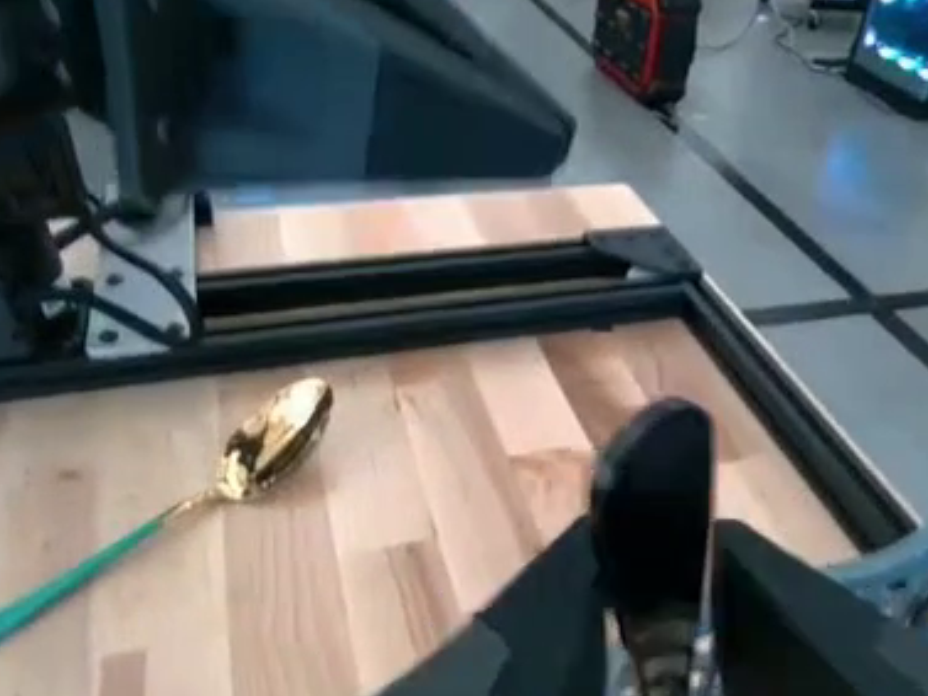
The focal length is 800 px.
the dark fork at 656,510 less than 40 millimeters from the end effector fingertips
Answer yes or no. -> Yes.
